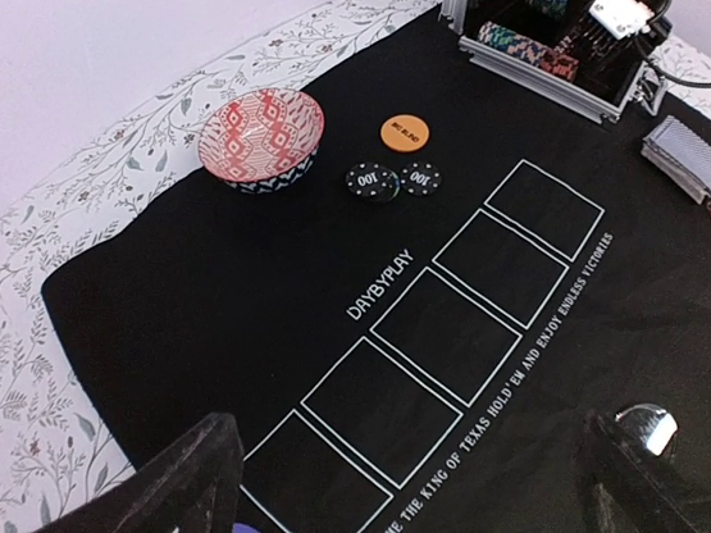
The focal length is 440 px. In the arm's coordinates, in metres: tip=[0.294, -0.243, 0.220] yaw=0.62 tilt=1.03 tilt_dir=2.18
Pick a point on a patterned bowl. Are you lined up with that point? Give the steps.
Patterned bowl: pixel (260, 139)
Where the gripper would land, going straight down: (402, 465)
Offset right in the image: about -0.143 m
Offset up in the image: about 0.290 m
Image right, in the arm's axes = (cos(yaw), sin(yaw)) = (cos(0.62), sin(0.62)) = (0.814, 0.581)
Image up, in the arm's axes = (-sin(yaw), cos(yaw)) = (-0.581, 0.814)
Move = offset right * image right + offset up * image up = -0.143 * (0.814, 0.581) + 0.290 * (-0.581, 0.814) = (-0.285, 0.153) m
Target = tip + move = (0.294, -0.243) + (-0.285, 0.153) = (0.009, -0.090) m
Length of the move = sqrt((-0.285)^2 + 0.153^2) = 0.323 m
Lined up (within 0.02 m)? 0.323 >= 0.02, so no
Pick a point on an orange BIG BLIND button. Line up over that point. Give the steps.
Orange BIG BLIND button: pixel (405, 132)
Where the gripper would land, going straight down: (402, 465)
Offset right in the image: about 0.002 m
Offset up in the image: about 0.306 m
Image right, in the arm's axes = (cos(yaw), sin(yaw)) = (cos(0.62), sin(0.62)) = (0.814, 0.581)
Image up, in the arm's axes = (-sin(yaw), cos(yaw)) = (-0.581, 0.814)
Move = offset right * image right + offset up * image up = 0.002 * (0.814, 0.581) + 0.306 * (-0.581, 0.814) = (-0.176, 0.250) m
Target = tip + move = (0.294, -0.243) + (-0.176, 0.250) = (0.118, 0.007) m
Length of the move = sqrt((-0.176)^2 + 0.250^2) = 0.306 m
Lined up before the move (within 0.02 m)? 0.306 >= 0.02, so no
